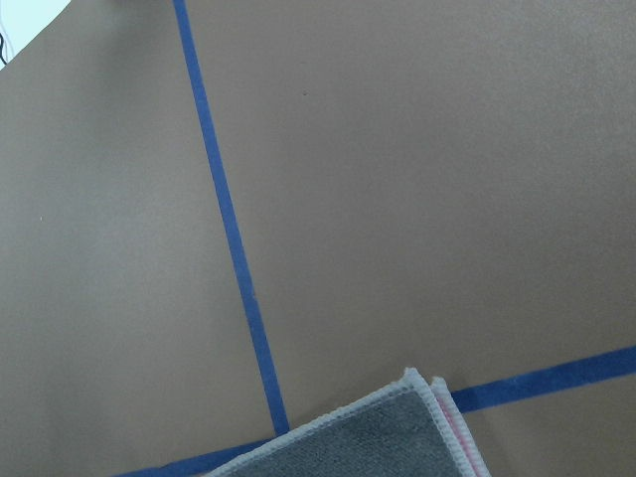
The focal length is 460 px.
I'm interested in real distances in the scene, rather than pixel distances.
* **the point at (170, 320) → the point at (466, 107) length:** 0.22 metres.
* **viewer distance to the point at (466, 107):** 0.23 metres.
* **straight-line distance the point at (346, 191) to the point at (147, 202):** 0.16 metres.
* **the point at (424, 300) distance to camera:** 0.22 metres.
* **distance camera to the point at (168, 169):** 0.32 metres.
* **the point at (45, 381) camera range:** 0.36 metres.
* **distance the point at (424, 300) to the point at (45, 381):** 0.31 metres.
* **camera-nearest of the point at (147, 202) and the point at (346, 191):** The point at (346, 191).
